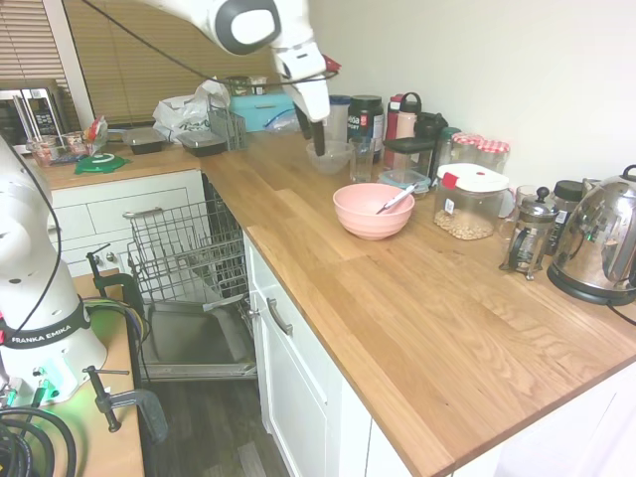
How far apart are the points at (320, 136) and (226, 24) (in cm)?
26.4
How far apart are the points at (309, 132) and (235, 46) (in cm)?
27.8
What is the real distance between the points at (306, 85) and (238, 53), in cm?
12.6
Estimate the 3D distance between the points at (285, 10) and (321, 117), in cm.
18.2
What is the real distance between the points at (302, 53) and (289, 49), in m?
0.024
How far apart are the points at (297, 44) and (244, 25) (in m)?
0.102
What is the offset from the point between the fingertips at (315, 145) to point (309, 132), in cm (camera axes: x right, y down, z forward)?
-1.4, -3.5, 2.2
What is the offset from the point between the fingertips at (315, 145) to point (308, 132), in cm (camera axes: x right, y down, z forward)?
-1.6, -3.5, 2.1
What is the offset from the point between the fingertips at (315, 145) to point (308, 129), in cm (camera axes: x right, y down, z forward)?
-1.6, -4.0, 1.7
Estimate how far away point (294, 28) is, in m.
0.658
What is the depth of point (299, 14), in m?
0.646
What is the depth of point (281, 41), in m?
0.668
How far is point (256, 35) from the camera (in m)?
0.623
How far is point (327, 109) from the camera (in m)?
0.700
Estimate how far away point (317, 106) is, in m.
0.691
